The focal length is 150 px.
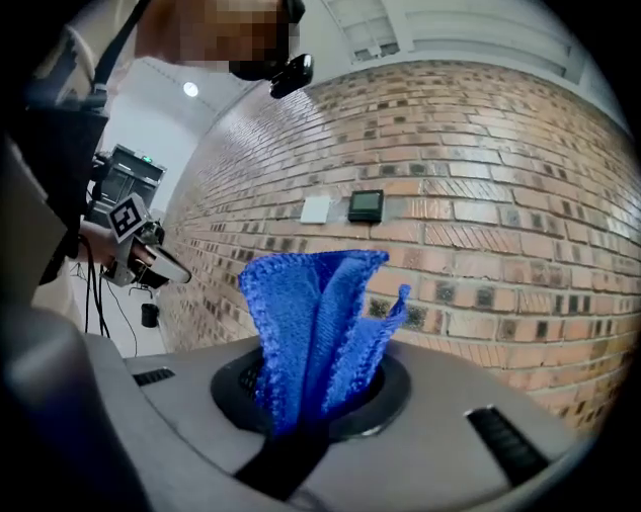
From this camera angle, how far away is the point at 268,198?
0.589 m

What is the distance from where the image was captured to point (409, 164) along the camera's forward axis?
344 millimetres

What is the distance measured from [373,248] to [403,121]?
0.452m

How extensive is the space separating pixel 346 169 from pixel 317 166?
0.399 feet

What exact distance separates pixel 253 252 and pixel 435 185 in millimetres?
624

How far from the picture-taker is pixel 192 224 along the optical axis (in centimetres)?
105.5

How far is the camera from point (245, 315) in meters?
0.524

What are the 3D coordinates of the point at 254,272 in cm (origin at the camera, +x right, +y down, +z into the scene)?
(-3.8, 1.0, 8.5)

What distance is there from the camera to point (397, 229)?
33.6cm

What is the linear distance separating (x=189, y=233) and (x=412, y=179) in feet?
4.983

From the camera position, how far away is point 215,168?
1088 millimetres

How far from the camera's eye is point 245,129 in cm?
98.5

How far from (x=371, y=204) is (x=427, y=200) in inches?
5.51

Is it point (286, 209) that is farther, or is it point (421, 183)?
point (286, 209)

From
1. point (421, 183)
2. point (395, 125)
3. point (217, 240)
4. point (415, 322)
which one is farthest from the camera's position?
point (217, 240)

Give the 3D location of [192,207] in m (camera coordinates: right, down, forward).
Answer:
(-1.215, -0.454, 1.172)

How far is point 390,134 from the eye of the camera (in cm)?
38.5

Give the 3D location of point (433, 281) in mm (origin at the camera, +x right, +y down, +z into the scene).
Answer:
(239, 55, 277)

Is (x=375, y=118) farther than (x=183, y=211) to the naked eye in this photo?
No

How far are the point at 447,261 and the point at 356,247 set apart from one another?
209 mm

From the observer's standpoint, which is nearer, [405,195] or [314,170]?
[405,195]

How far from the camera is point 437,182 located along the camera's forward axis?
0.301 metres

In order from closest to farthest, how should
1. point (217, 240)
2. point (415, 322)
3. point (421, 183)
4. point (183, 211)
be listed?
point (415, 322) → point (421, 183) → point (217, 240) → point (183, 211)
